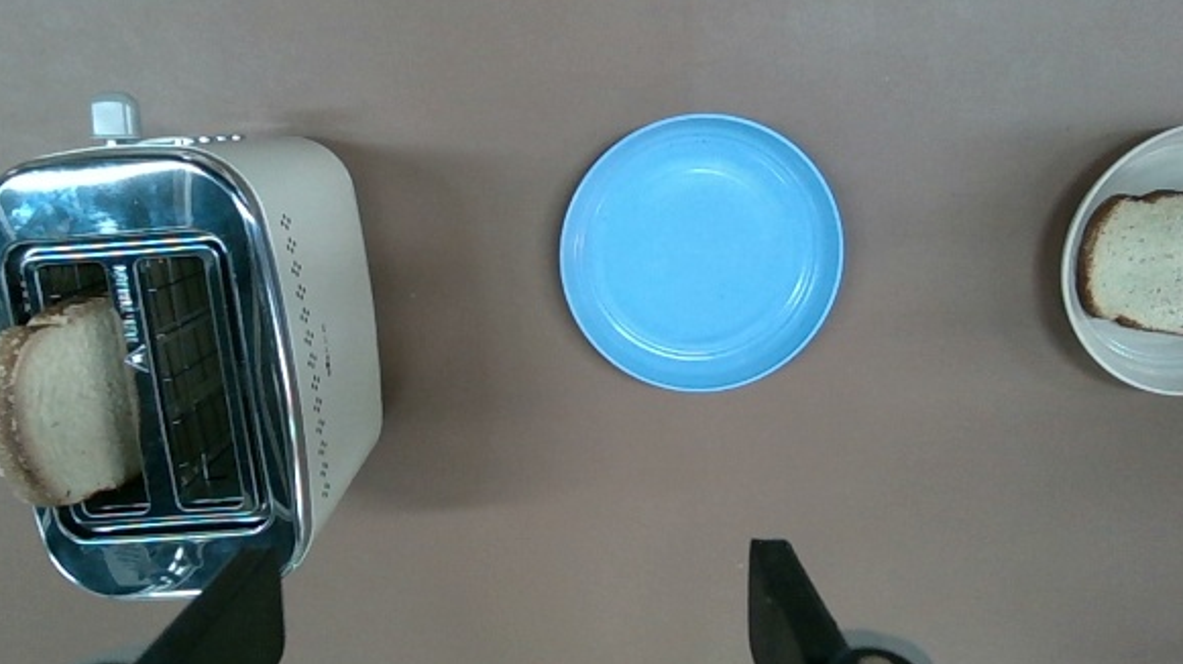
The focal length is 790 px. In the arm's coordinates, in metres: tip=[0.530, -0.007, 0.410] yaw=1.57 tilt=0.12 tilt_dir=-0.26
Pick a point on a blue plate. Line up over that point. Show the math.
Blue plate: at (701, 245)
Where the gripper would land: (572, 232)
Error right in the picture ≈ 0.092 m
Error up in the picture ≈ -0.013 m
Picture right, in the arm's axes = (cos(yaw), sin(yaw)) = (cos(1.57), sin(1.57)) = (0.001, 1.000)
Picture up, in the arm's axes = (-sin(yaw), cos(yaw)) = (-1.000, 0.001)
Move = error right × picture right + error up × picture up = 0.092 × (0.001, 1.000) + (-0.013) × (-1.000, 0.001) = (0.013, 0.092) m
New position = tip + move = (0.530, -0.007) + (0.013, 0.092) = (0.543, 0.085) m
Length of the move = √(0.013² + 0.092²) = 0.093 m
Lined up before moving (within 0.02 m)? 0.093 ≥ 0.02, so no
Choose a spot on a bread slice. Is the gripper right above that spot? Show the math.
Bread slice: at (60, 404)
Where the gripper would land: (572, 232)
Error right in the picture ≈ -0.251 m
Error up in the picture ≈ -0.049 m
Picture right, in the arm's axes = (cos(yaw), sin(yaw)) = (cos(1.57), sin(1.57)) = (0.001, 1.000)
Picture up, in the arm's axes = (-sin(yaw), cos(yaw)) = (-1.000, 0.001)
Move = error right × picture right + error up × picture up = -0.251 × (0.001, 1.000) + (-0.049) × (-1.000, 0.001) = (0.049, -0.251) m
New position = tip + move = (0.530, -0.007) + (0.049, -0.251) = (0.579, -0.258) m
Length of the move = √(0.049² + (-0.251)²) = 0.256 m
Lined up (within 0.02 m)? 0.256 ≥ 0.02, so no
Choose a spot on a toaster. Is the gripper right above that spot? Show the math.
Toaster: at (222, 241)
Where the gripper would land: (572, 232)
Error right in the picture ≈ -0.171 m
Error up in the picture ≈ 0.027 m
Picture right, in the arm's axes = (cos(yaw), sin(yaw)) = (cos(1.57), sin(1.57)) = (0.001, 1.000)
Picture up, in the arm's axes = (-sin(yaw), cos(yaw)) = (-1.000, 0.001)
Move = error right × picture right + error up × picture up = -0.171 × (0.001, 1.000) + 0.027 × (-1.000, 0.001) = (-0.027, -0.171) m
New position = tip + move = (0.530, -0.007) + (-0.027, -0.171) = (0.503, -0.178) m
Length of the move = √((-0.027)² + (-0.171)²) = 0.173 m
Lined up (within 0.02 m)? 0.173 ≥ 0.02, so no
